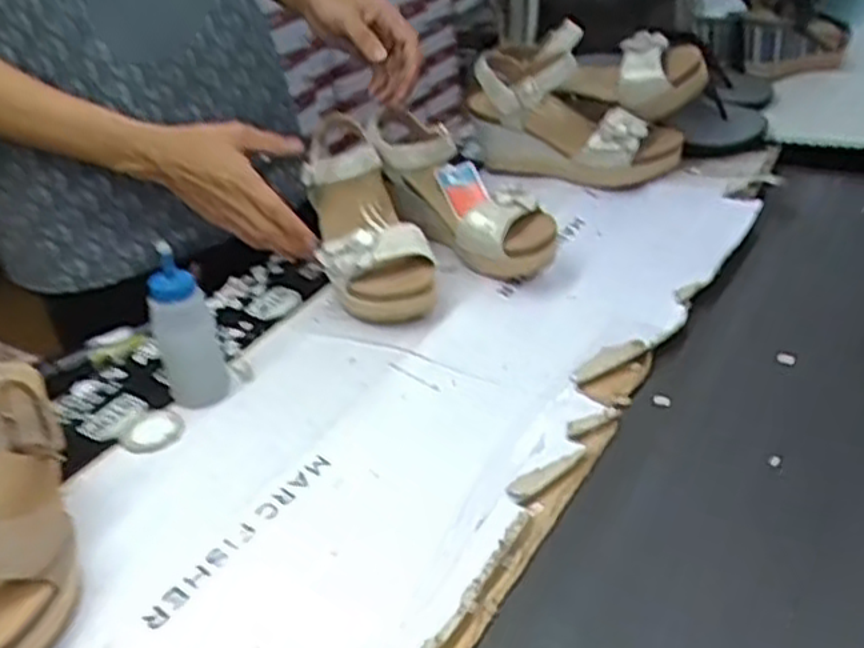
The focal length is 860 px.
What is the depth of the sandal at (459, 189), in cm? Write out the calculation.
Endpoints: (367, 124), (544, 269)
Actual size: about 23.1 cm
Apparent size = sqrt((544 - 367)^2 + (269 - 124)^2) = 229 px
Depth = focal length * actual size / apparent size = 860 * 23.1 / 229 = 86.8 cm
